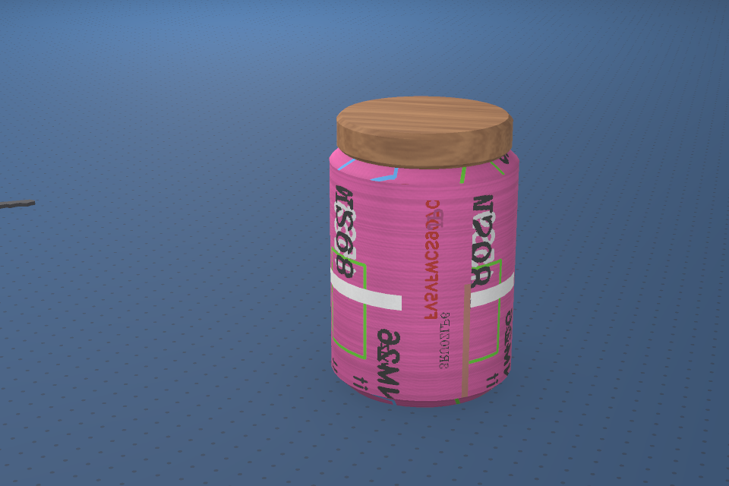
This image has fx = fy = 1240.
For this image, is point (288, 339) less than 110 cm away from the camera?
A) No
B) Yes
Answer: B
For this image, is the jar @ (423, 249) less than 70 cm away from the camera?
A) Yes
B) No
Answer: A
For this image, is point (408, 156) less than 31 cm away from the camera?
A) Yes
B) No
Answer: B
For this image, is point (320, 310) less than 100 cm away from the camera?
A) Yes
B) No
Answer: A
For this image, is point (87, 477) less than 20 cm away from the camera?
A) Yes
B) No
Answer: B
For this image, is point (414, 88) less than 290 cm away from the camera?
A) No
B) Yes
Answer: B
Estimate the true distance between point (499, 298) and the jar @ (423, 249).
A) 6.7 cm
B) 2.2 cm
C) 4.6 cm
D) 3.2 cm
Answer: C
